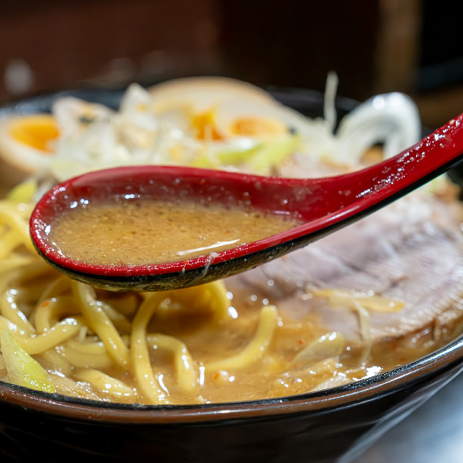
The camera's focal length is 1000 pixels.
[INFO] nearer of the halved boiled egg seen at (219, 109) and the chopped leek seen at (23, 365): The chopped leek.
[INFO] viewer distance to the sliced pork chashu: 11.5 in.
